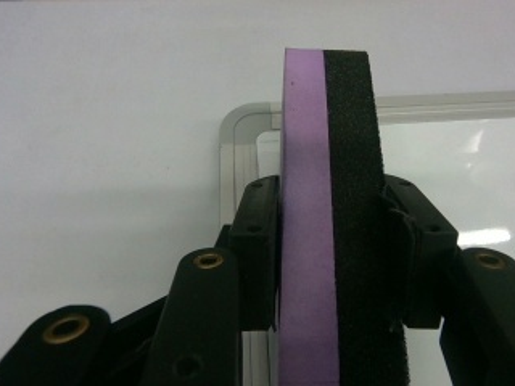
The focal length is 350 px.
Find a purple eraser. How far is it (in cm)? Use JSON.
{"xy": [308, 328], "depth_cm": 6.8}
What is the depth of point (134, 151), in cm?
17.4
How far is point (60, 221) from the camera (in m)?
0.154
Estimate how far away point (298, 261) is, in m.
0.073
